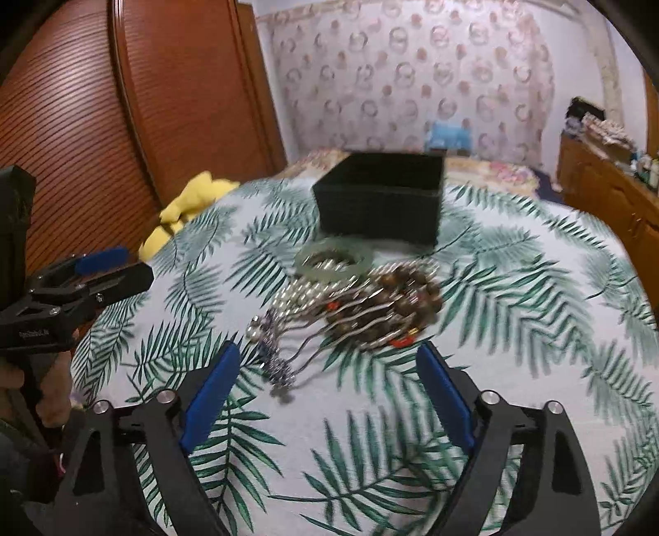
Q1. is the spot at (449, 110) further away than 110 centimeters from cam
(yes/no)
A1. Yes.

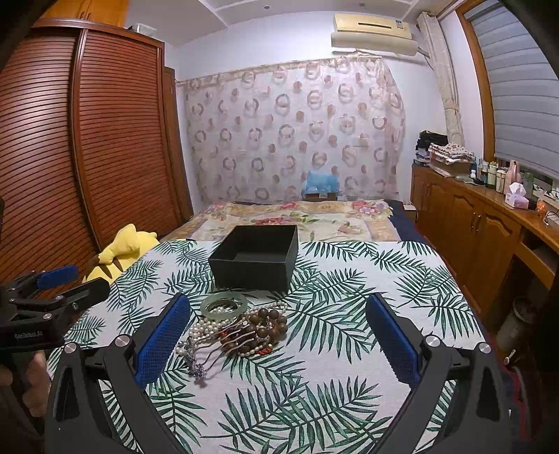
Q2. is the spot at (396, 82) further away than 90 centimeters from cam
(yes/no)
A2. Yes.

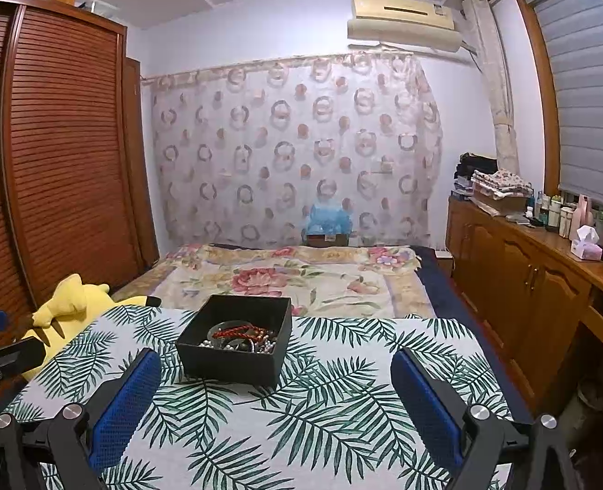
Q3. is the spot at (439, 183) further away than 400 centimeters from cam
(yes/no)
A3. No.

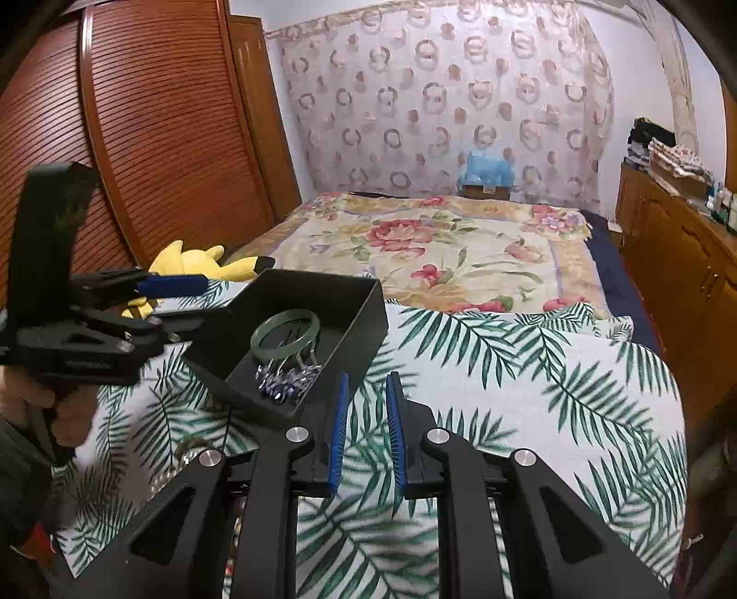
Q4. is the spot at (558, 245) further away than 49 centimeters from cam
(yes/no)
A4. Yes.

